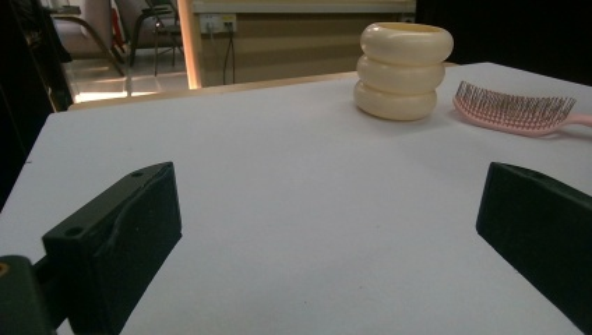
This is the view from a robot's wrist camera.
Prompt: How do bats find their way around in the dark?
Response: Many bats use echolocation, making sounds and listening for the echoes.

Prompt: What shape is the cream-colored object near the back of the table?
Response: Like three stacked rings

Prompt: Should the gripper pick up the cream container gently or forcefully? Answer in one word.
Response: Gently

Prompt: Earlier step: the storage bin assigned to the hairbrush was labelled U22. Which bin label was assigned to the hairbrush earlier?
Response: Bin U22

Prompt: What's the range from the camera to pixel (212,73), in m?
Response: About 1.546 meters from the camera.

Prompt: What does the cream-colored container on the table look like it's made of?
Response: It looks like glossy ceramic or plastic.

